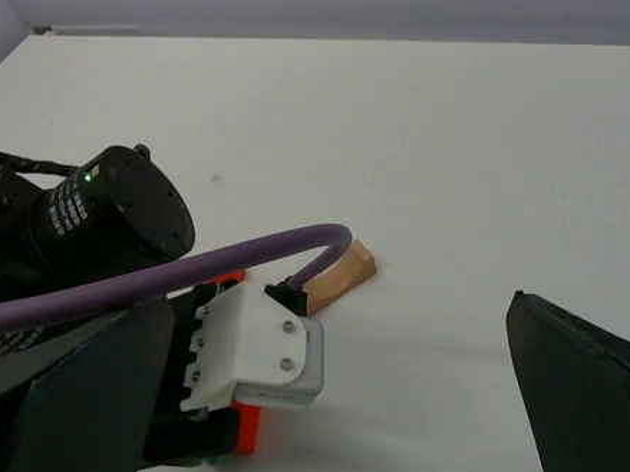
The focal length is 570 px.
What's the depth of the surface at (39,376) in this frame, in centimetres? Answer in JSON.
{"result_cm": 9.0}

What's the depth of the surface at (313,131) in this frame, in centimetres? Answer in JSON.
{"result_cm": 62.1}

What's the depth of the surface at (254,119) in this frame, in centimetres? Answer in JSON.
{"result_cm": 65.7}

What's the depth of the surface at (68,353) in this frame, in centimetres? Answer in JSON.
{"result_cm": 10.1}

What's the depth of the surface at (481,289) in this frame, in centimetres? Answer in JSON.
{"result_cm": 45.4}

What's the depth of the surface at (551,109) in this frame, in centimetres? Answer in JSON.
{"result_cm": 56.1}

